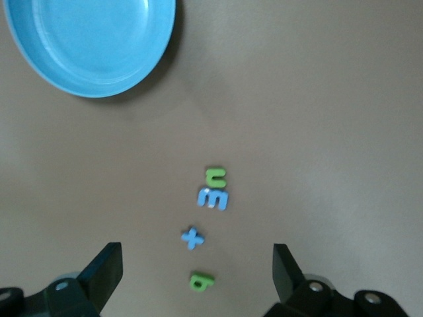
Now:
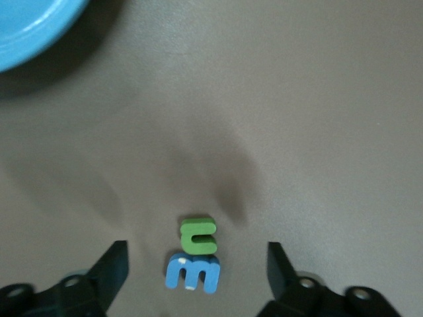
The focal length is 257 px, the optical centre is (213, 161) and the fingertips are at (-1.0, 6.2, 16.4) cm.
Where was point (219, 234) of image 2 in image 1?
[227, 176]
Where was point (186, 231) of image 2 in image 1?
[209, 174]
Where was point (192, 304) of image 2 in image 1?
[212, 216]
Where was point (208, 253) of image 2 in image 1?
[221, 187]
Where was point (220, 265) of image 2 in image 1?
[228, 194]
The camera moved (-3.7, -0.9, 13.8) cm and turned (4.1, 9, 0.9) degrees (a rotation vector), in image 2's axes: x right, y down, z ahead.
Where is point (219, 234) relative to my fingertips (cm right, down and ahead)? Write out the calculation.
Match in image 1: (227, 176)
Lens distortion: small
With the camera's turn undone = (227, 176) rotated by (-4.1, -9, -0.9) degrees = (187, 195)
Disparity in y = 195 - 234 = -39 px
Pixels from centre = 195 - 161 = 34 px
Depth = (focal length * move down - pixels from centre * move ahead) / disparity = (257 * (-0.9) - 34 * 13.8) / (-39) = (-231.3 - 469.2) / (-39) = -700.5 / (-39) = 18.0 cm
Right of the camera = (x - centre x) * depth / focal length = (219 - 213) * 18.0 / 257 = 0.4 cm
Down from the camera = (y - centre y) * depth / focal length = (234 - 161) * 18.0 / 257 = 5.1 cm
Offset = (right, down, depth) - fingertips = (0.4, 5.1, 18.0) - (-1.0, 6.2, 16.4) = (1.4, -1.1, 1.6) cm
Would the fingertips close on that exact spot? no
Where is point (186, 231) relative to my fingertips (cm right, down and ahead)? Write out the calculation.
Match in image 1: (209, 174)
Lens distortion: small
With the camera's turn undone = (209, 174) rotated by (-4.1, -9, -0.9) degrees = (168, 193)
Disparity in y = 193 - 231 = -38 px
Pixels from centre = 193 - 161 = 32 px
Depth = (focal length * move down - pixels from centre * move ahead) / disparity = (257 * (-0.9) - 32 * 13.8) / (-38) = (-231.3 - 441.6) / (-38) = -672.9 / (-38) = 17.7 cm
Right of the camera = (x - centre x) * depth / focal length = (186 - 213) * 17.7 / 257 = -1.9 cm
Down from the camera = (y - centre y) * depth / focal length = (231 - 161) * 17.7 / 257 = 4.8 cm
Offset = (right, down, depth) - fingertips = (-1.9, 4.8, 17.7) - (-1.0, 6.2, 16.4) = (-0.9, -1.4, 1.3) cm
Would the fingertips close on that exact spot? maybe
